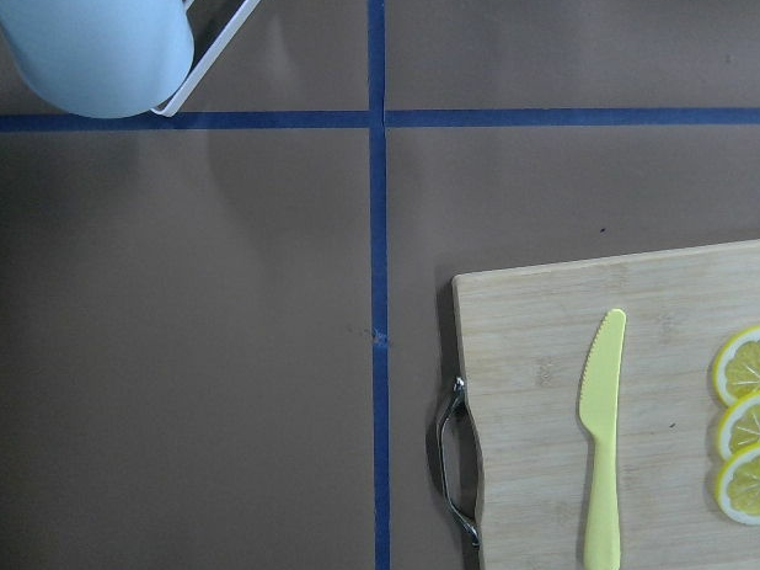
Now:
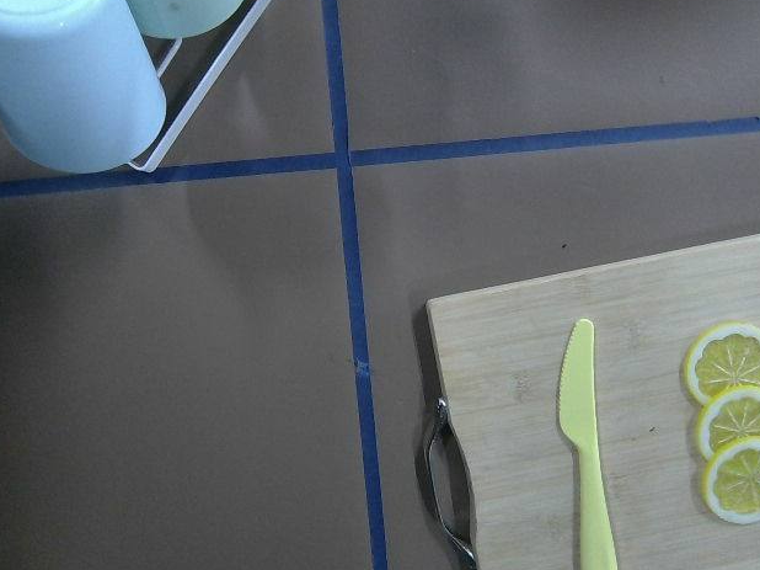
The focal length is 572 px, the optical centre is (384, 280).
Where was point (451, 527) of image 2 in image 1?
[457, 503]
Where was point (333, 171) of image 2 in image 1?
[366, 131]
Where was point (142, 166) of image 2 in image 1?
[161, 110]
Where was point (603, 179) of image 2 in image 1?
[653, 161]
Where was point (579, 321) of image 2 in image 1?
[611, 311]
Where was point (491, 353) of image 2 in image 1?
[515, 337]
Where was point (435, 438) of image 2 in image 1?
[450, 416]
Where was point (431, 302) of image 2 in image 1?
[458, 278]
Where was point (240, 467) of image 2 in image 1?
[248, 429]
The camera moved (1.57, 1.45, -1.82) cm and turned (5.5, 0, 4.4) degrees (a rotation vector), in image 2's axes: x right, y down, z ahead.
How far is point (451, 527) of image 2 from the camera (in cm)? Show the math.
Match in image 1: (457, 503)
Lens distortion: small
With the camera's turn undone = (457, 503) rotated by (-5.5, 0, -4.4) degrees = (480, 562)
Parallax in y = 562 − 527 = 35 px
Pixels from centre = 562 − 280 = 282 px
Depth = (focal length × move down − pixels from centre × move ahead) ÷ parallax = (572 × 1.45 − 282 × (-1.82)) ÷ 35 = (829.4 − (-513.24)) ÷ 35 = 1342.64 ÷ 35 = 38.4 cm
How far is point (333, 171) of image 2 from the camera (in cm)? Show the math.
Match in image 1: (366, 131)
Lens distortion: small
With the camera's turn undone = (366, 131) rotated by (-5.5, 0, -4.4) degrees = (357, 190)
Parallax in x = 357 − 333 = 24 px
Pixels from centre = 357 − 384 = -27 px
Depth = (focal length × move right − pixels from centre × move ahead) ÷ parallax = (572 × 1.57 − (-27) × (-1.82)) ÷ 24 = (898.04 − 49.14) ÷ 24 = 848.9 ÷ 24 = 35.4 cm
